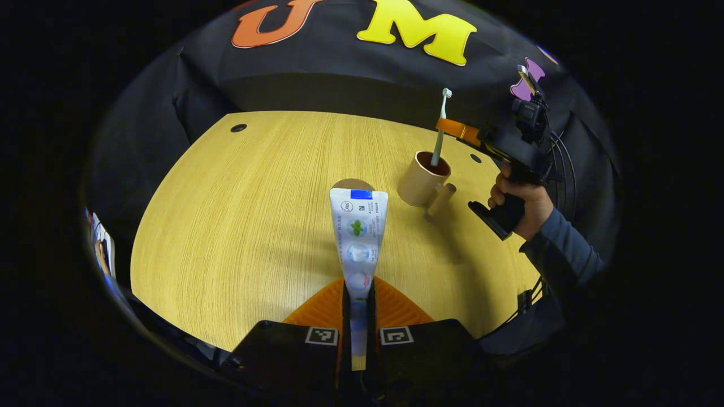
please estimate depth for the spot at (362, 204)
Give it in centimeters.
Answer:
11 centimeters.
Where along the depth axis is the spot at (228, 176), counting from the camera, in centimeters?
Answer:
32 centimeters.
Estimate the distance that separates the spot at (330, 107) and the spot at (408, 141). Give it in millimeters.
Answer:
303 millimeters.
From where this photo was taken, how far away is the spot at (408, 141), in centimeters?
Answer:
51 centimeters.
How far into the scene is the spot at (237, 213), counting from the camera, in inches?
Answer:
11 inches.
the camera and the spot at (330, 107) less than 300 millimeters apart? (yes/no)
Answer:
No.
